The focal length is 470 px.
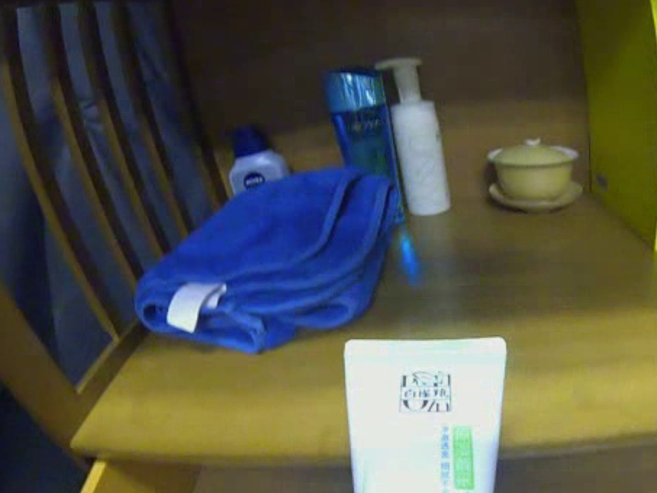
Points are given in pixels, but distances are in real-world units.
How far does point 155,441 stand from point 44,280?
63.9 centimetres

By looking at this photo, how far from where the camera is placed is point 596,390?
0.19 metres

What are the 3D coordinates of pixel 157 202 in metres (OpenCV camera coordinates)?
(-0.163, -0.056, 0.436)

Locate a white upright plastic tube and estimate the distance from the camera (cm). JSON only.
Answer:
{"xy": [422, 489], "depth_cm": 10.4}

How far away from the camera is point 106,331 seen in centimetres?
35.9

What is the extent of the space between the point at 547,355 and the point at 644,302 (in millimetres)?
89

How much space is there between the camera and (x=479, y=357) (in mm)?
111

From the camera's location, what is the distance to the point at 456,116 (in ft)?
1.50

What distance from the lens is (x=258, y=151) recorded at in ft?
1.59

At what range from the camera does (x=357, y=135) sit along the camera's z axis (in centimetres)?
42.3

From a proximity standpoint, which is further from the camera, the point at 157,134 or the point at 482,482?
the point at 157,134

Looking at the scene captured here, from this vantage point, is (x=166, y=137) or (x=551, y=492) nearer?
(x=551, y=492)

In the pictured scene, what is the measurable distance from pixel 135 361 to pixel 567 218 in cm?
39.1

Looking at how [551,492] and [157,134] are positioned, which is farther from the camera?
[157,134]

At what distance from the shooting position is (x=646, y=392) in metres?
0.18

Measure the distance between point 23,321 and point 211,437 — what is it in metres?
0.15

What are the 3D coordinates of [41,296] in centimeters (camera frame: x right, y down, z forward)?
(-51.1, 5.9, 72.7)

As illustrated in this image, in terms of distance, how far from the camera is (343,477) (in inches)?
12.74
